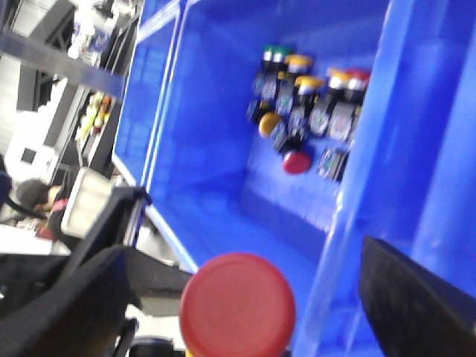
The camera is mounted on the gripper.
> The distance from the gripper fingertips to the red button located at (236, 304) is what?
1.5 centimeters
